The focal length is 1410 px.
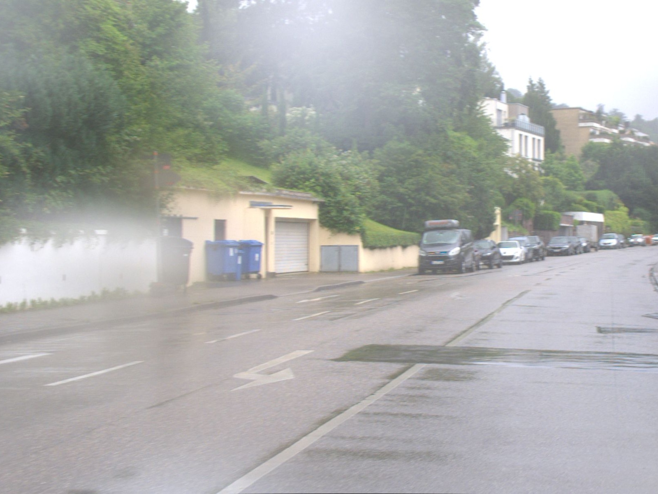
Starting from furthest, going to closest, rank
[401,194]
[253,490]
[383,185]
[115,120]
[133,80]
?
[401,194] > [383,185] > [133,80] > [115,120] > [253,490]

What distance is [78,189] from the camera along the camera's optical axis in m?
30.6

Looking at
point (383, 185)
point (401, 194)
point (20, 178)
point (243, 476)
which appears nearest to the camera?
point (243, 476)

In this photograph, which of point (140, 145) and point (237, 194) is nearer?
point (140, 145)

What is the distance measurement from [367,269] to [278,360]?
42328 mm

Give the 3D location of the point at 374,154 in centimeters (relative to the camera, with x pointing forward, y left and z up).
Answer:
(6435, -208, 420)

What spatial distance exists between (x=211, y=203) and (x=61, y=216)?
15.7 metres

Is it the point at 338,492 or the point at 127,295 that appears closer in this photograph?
the point at 338,492

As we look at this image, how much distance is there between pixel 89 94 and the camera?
30928 millimetres

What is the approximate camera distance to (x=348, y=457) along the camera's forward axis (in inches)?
371

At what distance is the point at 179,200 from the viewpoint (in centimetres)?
3598

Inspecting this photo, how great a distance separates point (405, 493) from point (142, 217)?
27.1 m

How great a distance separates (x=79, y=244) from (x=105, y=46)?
8324 millimetres

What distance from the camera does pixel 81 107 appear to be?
30.2 meters

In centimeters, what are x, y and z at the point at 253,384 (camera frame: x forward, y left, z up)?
(1391, 75, -134)

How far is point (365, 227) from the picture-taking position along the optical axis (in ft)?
193

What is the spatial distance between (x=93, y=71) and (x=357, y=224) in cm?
2679

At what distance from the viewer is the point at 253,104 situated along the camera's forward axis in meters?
75.7

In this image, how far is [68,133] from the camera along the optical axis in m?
30.4

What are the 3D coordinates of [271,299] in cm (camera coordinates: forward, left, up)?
(3638, 149, -133)

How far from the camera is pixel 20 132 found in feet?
92.1

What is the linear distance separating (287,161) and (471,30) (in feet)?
59.1

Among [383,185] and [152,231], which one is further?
[383,185]
